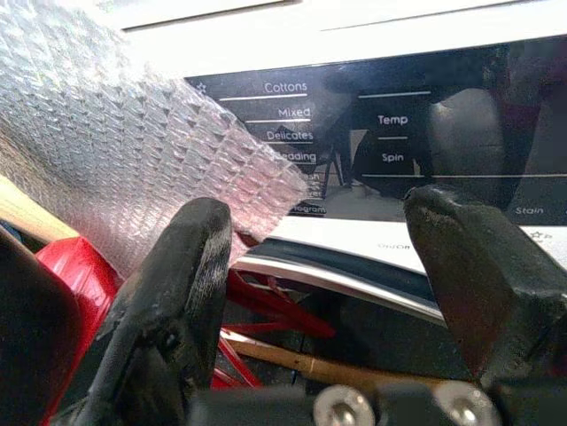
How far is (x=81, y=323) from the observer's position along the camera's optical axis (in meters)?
0.363

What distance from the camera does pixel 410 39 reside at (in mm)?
131

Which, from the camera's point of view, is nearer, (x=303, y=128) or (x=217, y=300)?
(x=217, y=300)

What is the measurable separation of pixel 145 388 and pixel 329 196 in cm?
15.8

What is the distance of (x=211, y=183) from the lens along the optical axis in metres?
0.158

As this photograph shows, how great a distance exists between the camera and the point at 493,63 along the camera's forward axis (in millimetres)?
129

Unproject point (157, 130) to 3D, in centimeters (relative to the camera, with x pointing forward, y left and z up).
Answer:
(14.6, 5.1, 3.2)

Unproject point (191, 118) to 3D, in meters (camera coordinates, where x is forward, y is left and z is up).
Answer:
(0.137, 0.035, 0.035)

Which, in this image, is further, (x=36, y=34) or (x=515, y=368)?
(x=36, y=34)

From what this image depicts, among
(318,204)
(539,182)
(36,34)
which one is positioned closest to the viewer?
(36,34)

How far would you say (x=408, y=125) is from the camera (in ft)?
0.514

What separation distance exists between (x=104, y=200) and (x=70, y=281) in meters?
0.213

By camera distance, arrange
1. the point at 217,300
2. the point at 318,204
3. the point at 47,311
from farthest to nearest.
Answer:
the point at 47,311 > the point at 318,204 > the point at 217,300

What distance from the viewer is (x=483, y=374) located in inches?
2.80

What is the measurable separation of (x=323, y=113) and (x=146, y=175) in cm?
9.0

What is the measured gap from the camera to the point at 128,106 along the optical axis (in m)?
0.139

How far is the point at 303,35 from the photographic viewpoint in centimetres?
14.3

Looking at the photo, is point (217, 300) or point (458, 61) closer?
point (217, 300)

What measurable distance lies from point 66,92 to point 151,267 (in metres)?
0.119

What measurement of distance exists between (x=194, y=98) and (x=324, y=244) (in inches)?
6.13

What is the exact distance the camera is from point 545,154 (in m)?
0.148

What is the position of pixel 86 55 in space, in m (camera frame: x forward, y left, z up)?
(0.125, 0.069, 0.054)
